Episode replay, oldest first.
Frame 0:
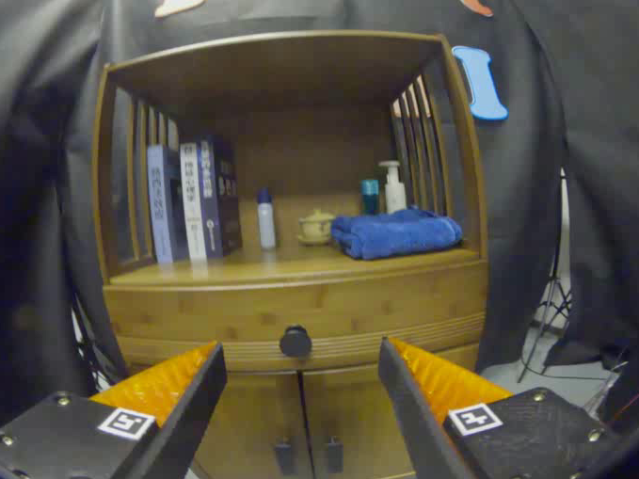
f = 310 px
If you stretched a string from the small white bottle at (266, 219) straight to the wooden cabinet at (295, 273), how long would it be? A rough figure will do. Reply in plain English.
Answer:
Straight line: 11 inches.
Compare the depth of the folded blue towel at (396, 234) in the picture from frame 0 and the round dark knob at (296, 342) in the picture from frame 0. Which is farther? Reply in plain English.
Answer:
The folded blue towel sits farther back.
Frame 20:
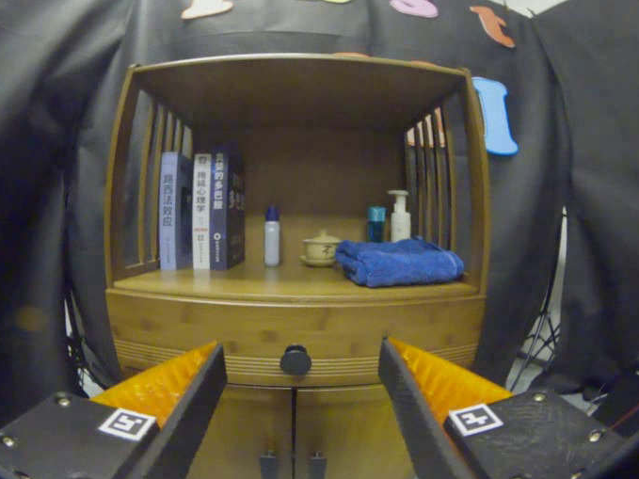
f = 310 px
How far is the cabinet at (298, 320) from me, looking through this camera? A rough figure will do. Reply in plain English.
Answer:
The camera is 15 inches from the cabinet at (298, 320).
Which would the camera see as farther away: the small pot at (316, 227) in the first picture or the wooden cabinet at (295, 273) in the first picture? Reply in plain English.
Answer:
The small pot is deeper.
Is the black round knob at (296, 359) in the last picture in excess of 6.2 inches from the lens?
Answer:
Yes.
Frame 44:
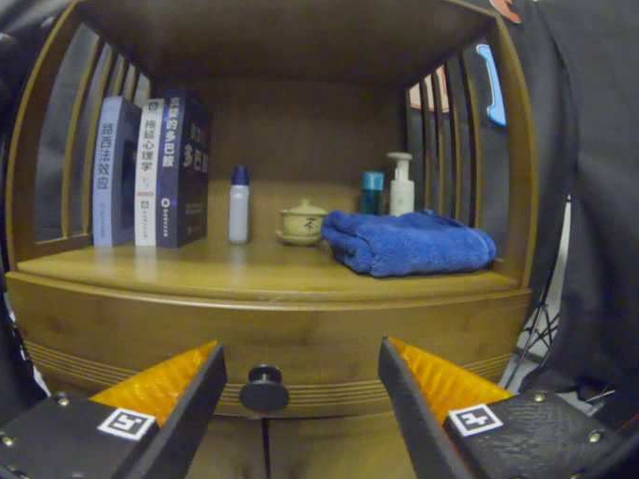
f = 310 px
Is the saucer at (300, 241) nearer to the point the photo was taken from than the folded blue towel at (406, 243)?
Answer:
No.
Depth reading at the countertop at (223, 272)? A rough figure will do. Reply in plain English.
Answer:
About 11 inches.
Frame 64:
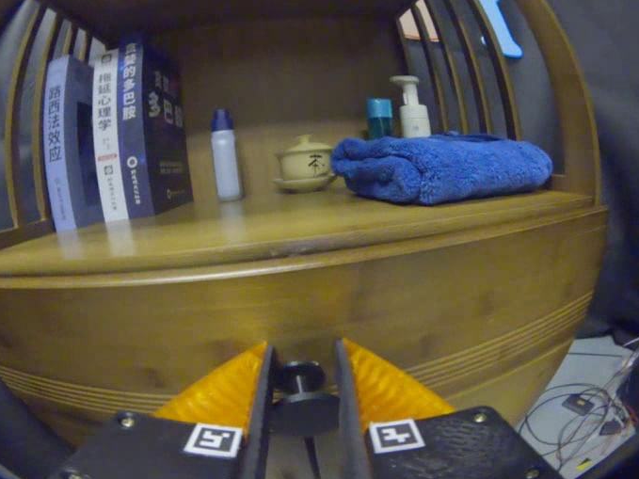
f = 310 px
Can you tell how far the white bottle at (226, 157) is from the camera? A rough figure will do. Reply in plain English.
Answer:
I'd estimate 16 inches.
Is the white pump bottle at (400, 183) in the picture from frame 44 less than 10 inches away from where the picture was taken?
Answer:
No.
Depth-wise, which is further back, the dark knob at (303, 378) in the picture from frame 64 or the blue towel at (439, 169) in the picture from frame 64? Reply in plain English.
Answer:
The blue towel, it's more distant.
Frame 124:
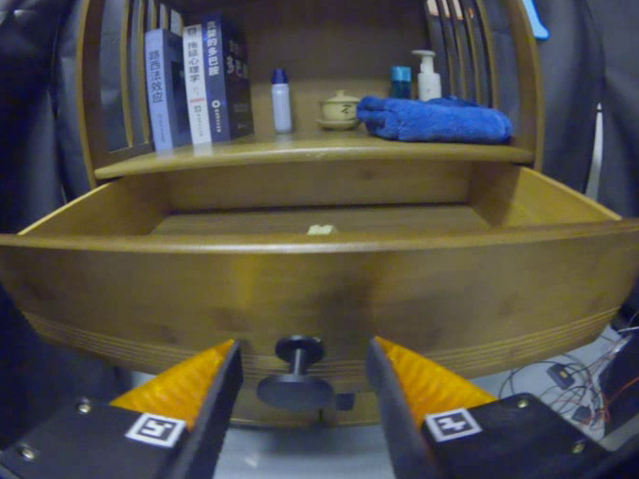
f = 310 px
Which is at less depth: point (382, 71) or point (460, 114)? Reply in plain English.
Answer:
Point (460, 114) is nearer.
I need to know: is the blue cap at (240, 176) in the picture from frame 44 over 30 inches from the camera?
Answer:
No.
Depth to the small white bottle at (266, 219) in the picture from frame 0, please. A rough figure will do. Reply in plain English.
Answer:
That's 26 inches.
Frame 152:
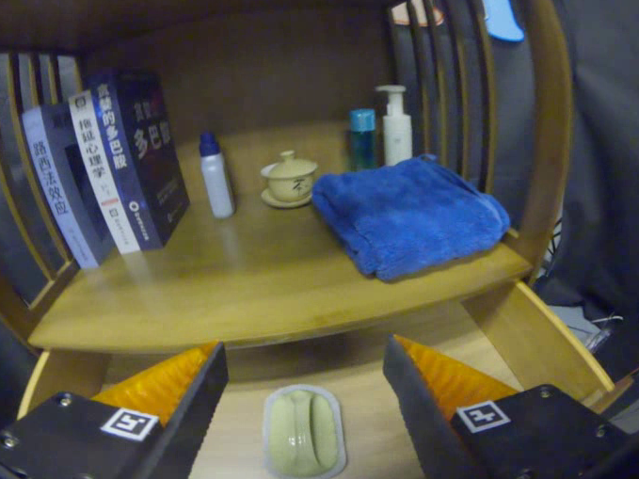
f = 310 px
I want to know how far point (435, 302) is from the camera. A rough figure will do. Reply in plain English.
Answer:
9 inches from the camera.
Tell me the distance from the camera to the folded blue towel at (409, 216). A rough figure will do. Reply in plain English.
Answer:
The depth is 10 inches.
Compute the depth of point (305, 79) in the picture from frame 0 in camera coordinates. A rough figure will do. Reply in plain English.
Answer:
It's 21 inches away.
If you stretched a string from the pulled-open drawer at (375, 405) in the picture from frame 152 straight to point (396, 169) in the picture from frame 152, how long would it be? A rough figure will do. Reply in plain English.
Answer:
My estimate is 12 inches.
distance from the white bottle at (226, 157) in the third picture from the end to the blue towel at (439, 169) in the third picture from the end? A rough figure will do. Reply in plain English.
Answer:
Approximately 13 inches.
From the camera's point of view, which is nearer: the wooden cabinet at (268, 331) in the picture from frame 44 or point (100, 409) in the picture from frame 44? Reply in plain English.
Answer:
Going with point (100, 409) in the picture from frame 44.
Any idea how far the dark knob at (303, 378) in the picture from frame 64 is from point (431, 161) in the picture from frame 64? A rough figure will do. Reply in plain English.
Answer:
Looks like 7 inches.
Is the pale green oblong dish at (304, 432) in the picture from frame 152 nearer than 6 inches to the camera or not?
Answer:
No.
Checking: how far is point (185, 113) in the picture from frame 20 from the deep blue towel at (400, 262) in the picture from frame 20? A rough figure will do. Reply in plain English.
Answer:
Around 22 inches.
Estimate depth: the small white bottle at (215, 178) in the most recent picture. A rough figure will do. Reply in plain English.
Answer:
Looks like 15 inches.
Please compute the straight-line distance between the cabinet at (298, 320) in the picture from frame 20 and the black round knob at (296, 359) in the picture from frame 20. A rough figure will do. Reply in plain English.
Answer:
~2 inches
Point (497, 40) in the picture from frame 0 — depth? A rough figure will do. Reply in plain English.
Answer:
I'd estimate 32 inches.
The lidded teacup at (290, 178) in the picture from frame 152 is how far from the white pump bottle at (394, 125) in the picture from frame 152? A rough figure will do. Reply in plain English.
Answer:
Roughly 7 inches.
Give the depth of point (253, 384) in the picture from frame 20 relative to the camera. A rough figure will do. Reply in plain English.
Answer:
Approximately 15 inches.
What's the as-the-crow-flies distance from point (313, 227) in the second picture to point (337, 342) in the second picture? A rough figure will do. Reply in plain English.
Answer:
My estimate is 21 inches.
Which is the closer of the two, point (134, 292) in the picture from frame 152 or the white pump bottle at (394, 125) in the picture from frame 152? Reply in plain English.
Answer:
It looks like point (134, 292) in the picture from frame 152 is nearer.
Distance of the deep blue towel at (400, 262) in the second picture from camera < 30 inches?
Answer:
Yes.
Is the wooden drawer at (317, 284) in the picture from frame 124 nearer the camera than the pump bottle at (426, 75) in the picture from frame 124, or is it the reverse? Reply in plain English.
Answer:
The wooden drawer.
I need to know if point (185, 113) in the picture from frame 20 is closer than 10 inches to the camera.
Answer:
No.
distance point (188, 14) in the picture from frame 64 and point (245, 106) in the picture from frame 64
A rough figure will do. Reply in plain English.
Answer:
About 10 inches apart.
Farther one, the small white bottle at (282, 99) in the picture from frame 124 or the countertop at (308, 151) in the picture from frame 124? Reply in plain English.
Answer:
The more distant is the small white bottle.
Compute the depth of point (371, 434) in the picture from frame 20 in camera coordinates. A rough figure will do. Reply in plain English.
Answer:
Roughly 16 inches from the viewpoint.
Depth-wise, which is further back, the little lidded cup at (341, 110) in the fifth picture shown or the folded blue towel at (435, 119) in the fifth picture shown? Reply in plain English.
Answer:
Probably the little lidded cup.
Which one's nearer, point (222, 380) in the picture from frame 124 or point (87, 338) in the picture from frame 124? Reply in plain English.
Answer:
Point (222, 380) in the picture from frame 124, it seems.
